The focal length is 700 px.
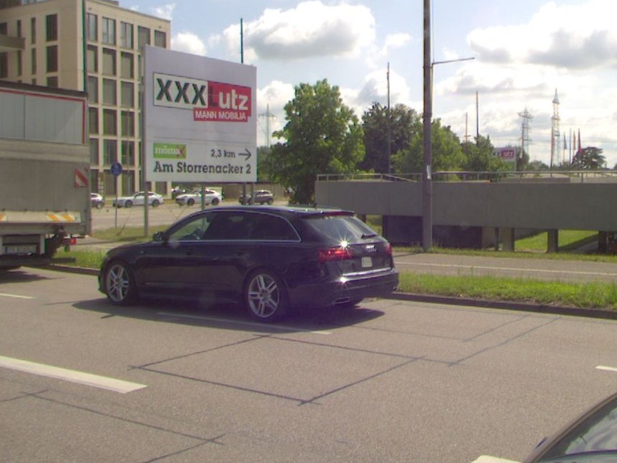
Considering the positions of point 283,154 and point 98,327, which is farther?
point 283,154

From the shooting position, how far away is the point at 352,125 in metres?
38.6

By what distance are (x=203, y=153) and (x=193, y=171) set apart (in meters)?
0.76

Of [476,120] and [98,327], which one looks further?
[476,120]

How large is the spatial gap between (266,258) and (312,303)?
2.90 ft

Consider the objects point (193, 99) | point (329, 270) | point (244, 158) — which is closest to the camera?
point (329, 270)

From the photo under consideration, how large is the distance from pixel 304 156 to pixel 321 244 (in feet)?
97.4

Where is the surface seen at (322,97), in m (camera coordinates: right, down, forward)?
(0.86, -7.23, 39.14)

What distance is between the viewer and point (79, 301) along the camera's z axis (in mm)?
11400

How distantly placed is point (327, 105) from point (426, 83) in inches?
904

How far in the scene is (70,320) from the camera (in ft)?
31.5

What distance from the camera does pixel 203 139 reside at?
25.0m

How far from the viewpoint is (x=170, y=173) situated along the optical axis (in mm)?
23989

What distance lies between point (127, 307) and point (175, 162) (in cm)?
1392

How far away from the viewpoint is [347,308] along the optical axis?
33.0ft

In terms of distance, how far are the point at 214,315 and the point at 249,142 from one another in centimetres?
1752

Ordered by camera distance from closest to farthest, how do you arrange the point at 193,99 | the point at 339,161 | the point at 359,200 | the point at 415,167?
1. the point at 193,99
2. the point at 359,200
3. the point at 339,161
4. the point at 415,167

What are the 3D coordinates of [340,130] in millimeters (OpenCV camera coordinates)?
(1765, -5309, 38240)

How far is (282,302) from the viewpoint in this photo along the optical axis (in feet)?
28.9

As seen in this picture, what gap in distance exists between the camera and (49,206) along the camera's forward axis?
48.8 feet

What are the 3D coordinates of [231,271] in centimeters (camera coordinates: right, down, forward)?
(-98, 49, 941)

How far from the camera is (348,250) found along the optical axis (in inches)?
347

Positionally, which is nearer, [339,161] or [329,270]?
[329,270]
